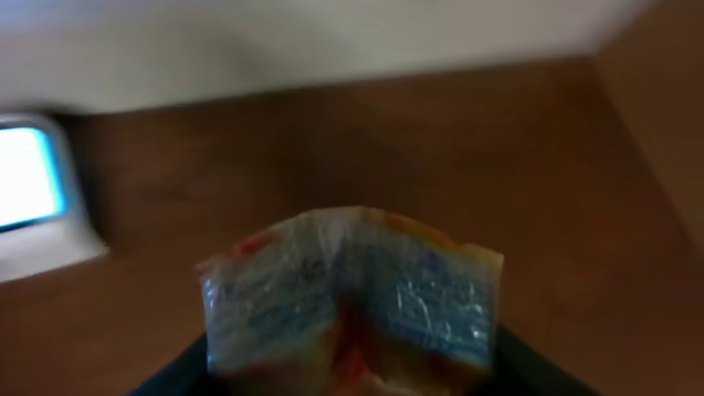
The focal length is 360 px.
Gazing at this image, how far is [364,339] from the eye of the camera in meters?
0.068

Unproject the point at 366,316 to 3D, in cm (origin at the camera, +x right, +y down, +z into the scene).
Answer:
(0.3, 2.3, 6.9)

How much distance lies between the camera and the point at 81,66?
0.318 meters

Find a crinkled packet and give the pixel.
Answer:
(352,292)

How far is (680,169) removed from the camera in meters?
0.552

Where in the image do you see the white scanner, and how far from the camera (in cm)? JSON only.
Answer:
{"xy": [30, 180], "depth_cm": 28.7}

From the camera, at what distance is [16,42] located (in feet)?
0.914

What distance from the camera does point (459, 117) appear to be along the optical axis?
1.678ft

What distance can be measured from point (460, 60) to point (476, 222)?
24.3 cm

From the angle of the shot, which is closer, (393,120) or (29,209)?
(29,209)

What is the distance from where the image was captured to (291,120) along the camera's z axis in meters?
0.446

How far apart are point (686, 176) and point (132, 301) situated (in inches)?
30.03

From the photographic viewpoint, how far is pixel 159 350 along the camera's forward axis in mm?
333

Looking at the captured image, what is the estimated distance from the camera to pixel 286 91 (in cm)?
45.7

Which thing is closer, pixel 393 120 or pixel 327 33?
pixel 327 33

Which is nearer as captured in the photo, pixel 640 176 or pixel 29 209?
pixel 29 209

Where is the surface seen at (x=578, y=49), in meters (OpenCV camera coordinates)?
(0.393, -0.258, 0.620)

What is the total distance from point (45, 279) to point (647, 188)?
78.1 cm

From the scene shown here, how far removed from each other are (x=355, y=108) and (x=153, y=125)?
24.4cm
